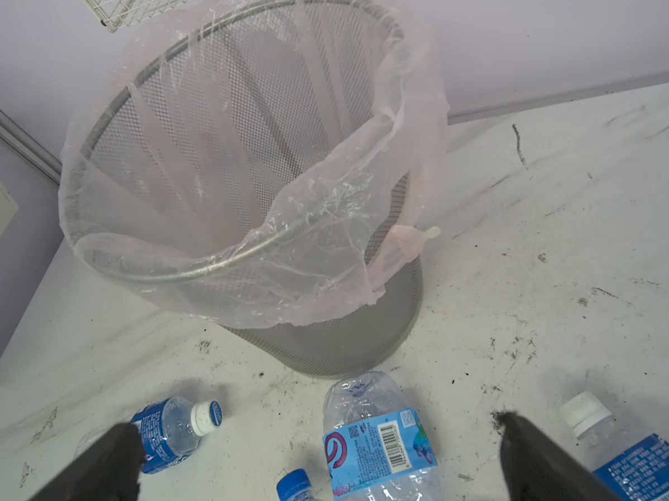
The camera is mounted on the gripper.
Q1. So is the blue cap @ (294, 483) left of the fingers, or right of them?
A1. Left

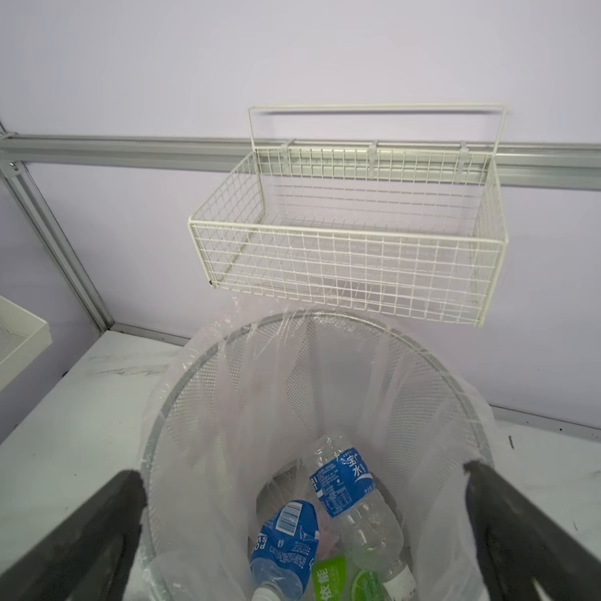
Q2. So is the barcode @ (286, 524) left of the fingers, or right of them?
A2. Left

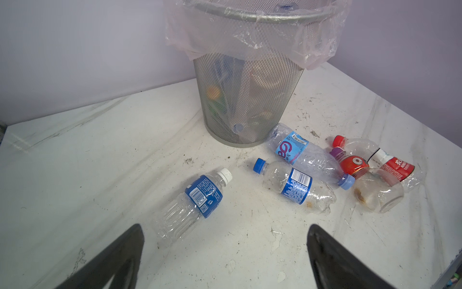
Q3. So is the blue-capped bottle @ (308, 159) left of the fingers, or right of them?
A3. Right

